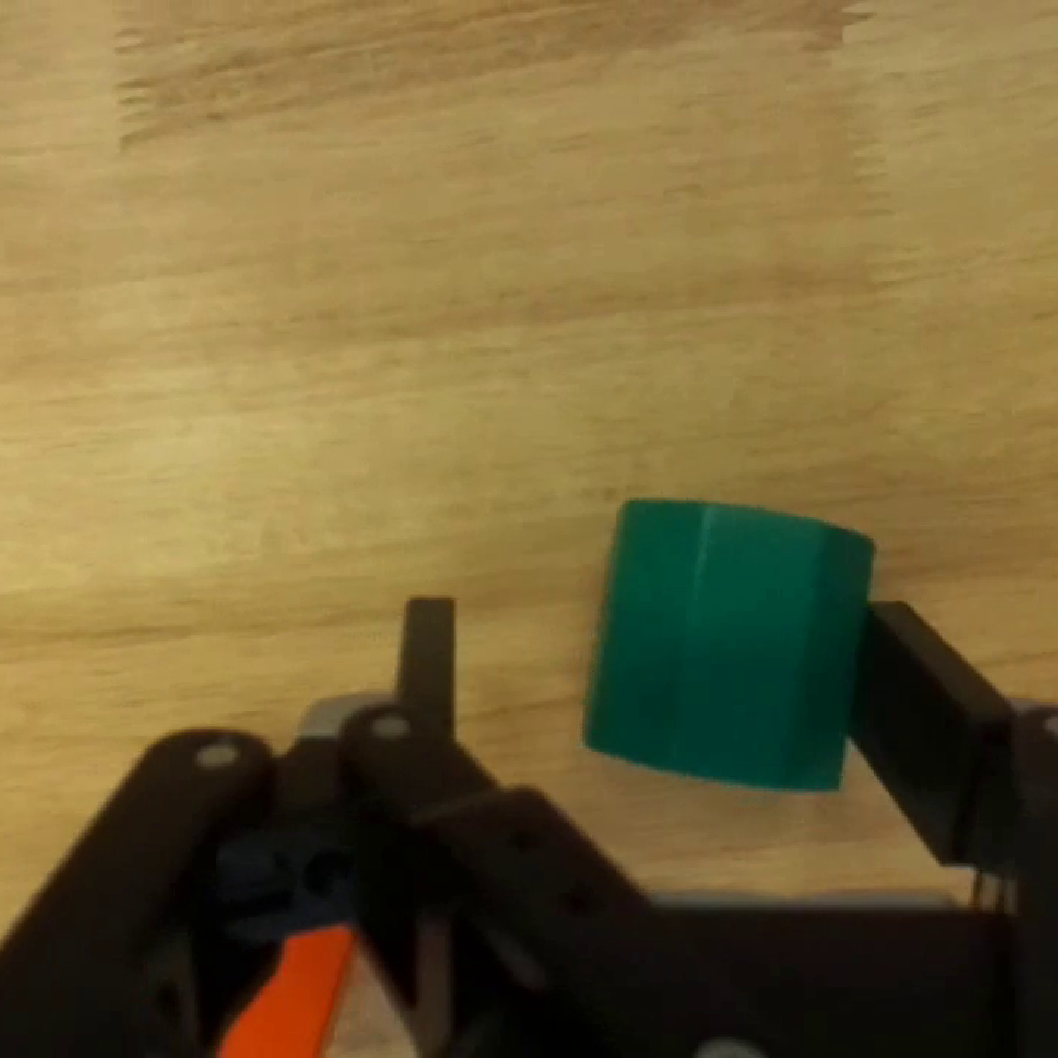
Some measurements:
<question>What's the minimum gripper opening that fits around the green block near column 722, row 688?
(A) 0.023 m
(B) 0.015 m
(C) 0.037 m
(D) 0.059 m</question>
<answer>(C)</answer>
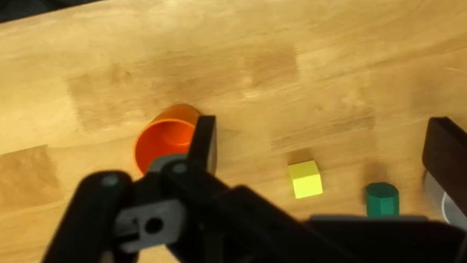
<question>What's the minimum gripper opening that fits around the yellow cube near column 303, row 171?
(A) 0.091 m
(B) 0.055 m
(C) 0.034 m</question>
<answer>(C)</answer>
